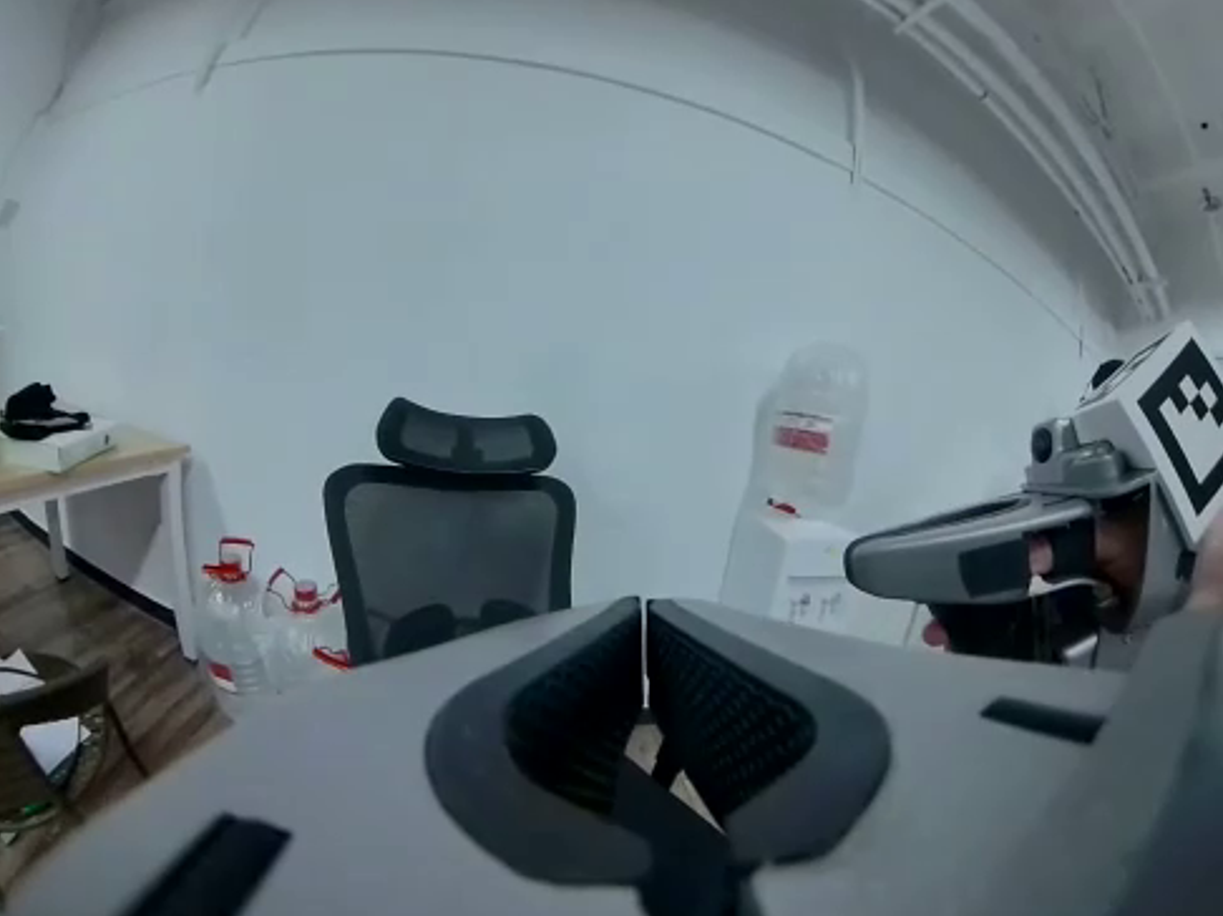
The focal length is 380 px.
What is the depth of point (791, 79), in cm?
112.8
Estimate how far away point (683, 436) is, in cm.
110.0
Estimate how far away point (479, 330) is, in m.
0.96
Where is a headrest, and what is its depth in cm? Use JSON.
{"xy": [413, 434], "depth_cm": 65.9}
